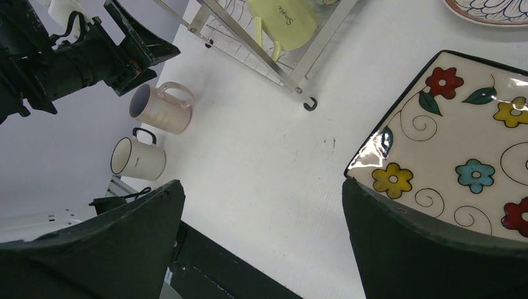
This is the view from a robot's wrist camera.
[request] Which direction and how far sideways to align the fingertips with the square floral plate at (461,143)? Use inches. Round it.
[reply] 9 inches to the right
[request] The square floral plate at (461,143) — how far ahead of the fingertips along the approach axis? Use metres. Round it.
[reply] approximately 0.13 metres
